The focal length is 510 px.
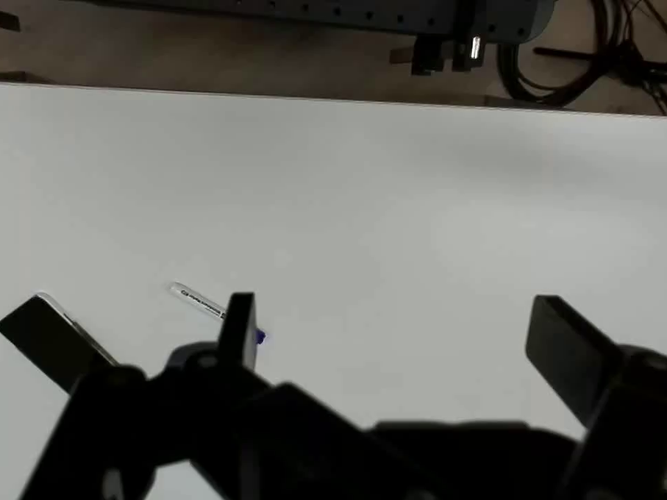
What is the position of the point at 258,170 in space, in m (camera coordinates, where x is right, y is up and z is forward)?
(-0.085, 0.089, 0.565)

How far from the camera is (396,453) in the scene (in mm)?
79

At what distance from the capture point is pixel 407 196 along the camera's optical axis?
606 millimetres

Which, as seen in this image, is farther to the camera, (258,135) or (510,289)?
(510,289)

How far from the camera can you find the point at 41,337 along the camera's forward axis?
0.590 meters

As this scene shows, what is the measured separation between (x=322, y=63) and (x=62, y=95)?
0.888m

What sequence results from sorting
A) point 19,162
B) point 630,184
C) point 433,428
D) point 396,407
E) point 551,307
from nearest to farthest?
point 433,428
point 551,307
point 19,162
point 630,184
point 396,407

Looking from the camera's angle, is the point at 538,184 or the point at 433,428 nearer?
the point at 433,428

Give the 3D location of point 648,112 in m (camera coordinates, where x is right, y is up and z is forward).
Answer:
(0.854, 0.374, 1.451)

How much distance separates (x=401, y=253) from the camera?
24.93 inches

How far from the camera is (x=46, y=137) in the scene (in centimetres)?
51.2

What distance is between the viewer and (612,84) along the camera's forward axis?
140.5 centimetres

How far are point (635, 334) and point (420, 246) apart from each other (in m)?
0.353

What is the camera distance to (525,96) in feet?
4.430

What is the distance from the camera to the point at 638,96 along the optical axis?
1.427m

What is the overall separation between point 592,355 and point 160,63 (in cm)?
129.7

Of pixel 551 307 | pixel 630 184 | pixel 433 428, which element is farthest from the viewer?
pixel 630 184

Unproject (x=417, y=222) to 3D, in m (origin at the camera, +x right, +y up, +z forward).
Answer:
(0.101, 0.033, 0.622)

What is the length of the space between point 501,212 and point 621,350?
526mm

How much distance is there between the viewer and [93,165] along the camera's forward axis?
532 millimetres

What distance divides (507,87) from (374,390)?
0.965m

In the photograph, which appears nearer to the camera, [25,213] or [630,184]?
[25,213]

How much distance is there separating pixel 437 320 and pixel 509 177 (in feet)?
0.661
